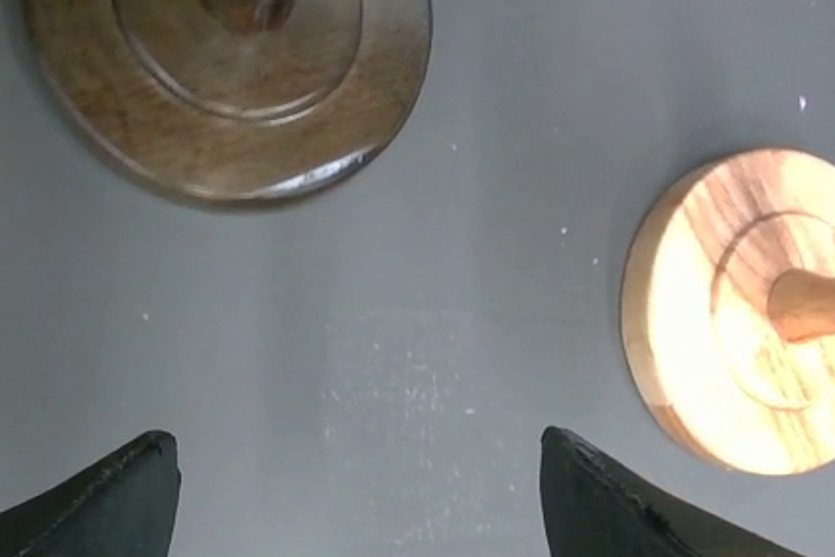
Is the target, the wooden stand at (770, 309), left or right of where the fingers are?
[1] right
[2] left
[1] right
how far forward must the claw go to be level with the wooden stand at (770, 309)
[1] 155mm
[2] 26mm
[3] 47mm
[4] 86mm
[1] 155mm
